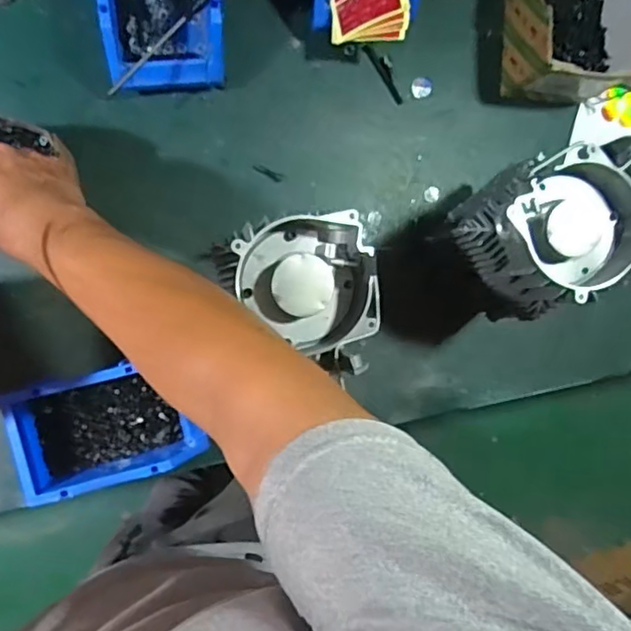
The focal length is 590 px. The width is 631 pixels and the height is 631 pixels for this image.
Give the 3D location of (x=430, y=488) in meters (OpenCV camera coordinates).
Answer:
(0.048, 0.072, 0.242)

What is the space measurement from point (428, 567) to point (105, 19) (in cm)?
56.3

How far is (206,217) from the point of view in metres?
0.665

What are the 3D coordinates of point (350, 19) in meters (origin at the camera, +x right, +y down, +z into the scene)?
(0.036, -0.303, 0.619)

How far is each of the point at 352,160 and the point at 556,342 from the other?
333 millimetres

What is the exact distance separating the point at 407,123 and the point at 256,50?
0.191m

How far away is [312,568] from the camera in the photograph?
228 mm

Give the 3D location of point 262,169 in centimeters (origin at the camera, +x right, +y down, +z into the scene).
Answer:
(-6.1, -16.4, 66.9)

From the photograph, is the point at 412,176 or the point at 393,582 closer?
the point at 393,582

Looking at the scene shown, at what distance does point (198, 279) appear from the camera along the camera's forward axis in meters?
0.351

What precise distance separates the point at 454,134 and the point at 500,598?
622 mm

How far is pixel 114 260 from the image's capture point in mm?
376

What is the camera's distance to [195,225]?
0.665 m

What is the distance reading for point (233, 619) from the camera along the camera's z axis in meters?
0.241

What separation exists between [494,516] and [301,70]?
0.575m

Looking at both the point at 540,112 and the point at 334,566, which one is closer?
the point at 334,566

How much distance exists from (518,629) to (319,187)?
55.4 cm

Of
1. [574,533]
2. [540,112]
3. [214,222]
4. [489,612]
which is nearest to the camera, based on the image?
[489,612]

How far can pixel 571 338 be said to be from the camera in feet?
2.405

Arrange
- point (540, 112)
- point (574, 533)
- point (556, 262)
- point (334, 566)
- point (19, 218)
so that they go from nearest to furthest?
point (334, 566) < point (19, 218) < point (556, 262) < point (540, 112) < point (574, 533)

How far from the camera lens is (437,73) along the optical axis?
70.3 cm

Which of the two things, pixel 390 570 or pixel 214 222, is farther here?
pixel 214 222

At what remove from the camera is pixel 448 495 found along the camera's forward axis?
0.784 ft
